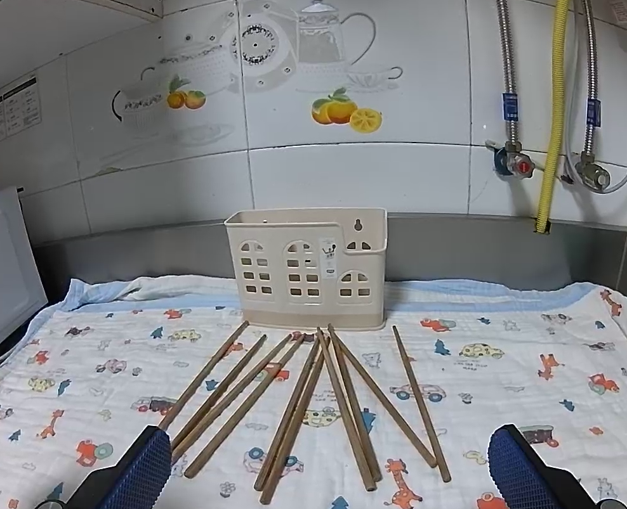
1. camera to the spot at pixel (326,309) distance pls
0.485 m
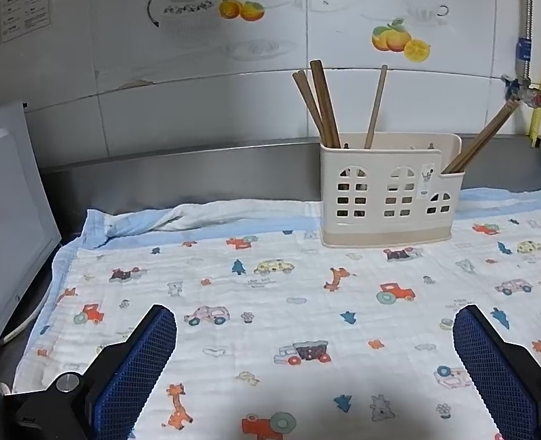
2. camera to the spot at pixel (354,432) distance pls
0.241 m
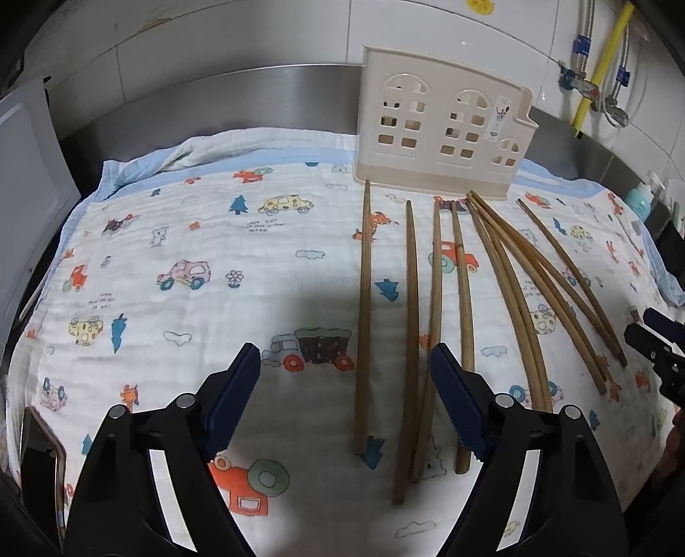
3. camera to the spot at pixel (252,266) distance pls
0.186 m
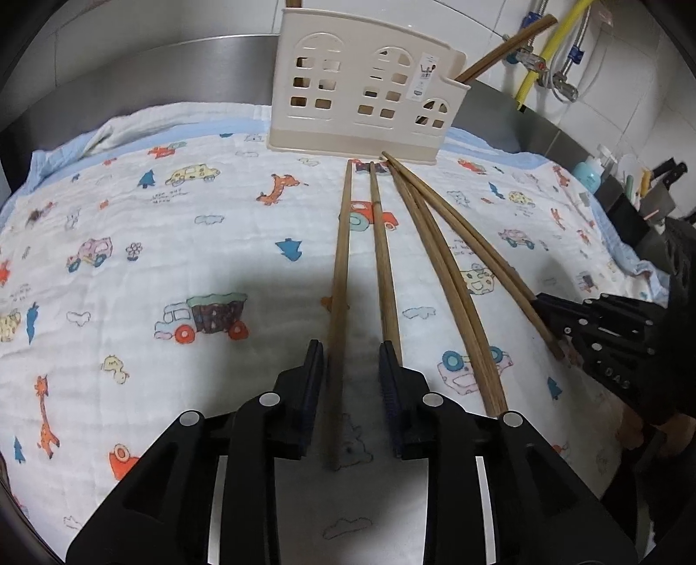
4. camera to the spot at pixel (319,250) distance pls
0.166 m
